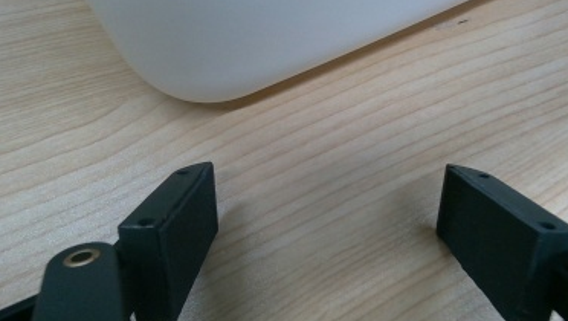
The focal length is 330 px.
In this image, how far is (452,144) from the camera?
121 millimetres

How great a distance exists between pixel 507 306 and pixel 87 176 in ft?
0.417

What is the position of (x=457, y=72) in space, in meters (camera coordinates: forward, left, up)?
(0.138, -0.073, 0.037)

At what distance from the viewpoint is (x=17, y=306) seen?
6.2 centimetres

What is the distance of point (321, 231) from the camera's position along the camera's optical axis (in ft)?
0.349

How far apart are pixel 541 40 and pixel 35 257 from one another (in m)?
0.215

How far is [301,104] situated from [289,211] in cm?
4.5

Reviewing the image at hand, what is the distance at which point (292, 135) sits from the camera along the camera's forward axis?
0.125 m

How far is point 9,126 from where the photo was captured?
0.128 meters

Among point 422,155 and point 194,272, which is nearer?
point 194,272

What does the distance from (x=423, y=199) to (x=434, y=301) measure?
33 millimetres

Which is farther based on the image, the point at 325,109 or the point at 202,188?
the point at 325,109

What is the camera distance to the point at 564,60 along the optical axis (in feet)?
0.458

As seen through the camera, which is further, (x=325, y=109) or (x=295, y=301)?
(x=325, y=109)

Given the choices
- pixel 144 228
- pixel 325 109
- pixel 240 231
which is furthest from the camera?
pixel 325 109

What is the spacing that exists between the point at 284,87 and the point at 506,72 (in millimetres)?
94

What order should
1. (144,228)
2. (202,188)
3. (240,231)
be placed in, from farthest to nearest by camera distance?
(240,231), (202,188), (144,228)

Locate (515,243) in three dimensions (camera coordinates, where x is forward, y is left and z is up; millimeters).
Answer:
(61, -44, -16)

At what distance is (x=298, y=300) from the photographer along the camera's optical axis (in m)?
0.096

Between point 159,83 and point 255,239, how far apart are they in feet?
0.205

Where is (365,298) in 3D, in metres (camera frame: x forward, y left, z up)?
(0.096, -0.024, -0.041)

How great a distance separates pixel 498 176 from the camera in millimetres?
114

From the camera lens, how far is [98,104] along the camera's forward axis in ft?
0.435
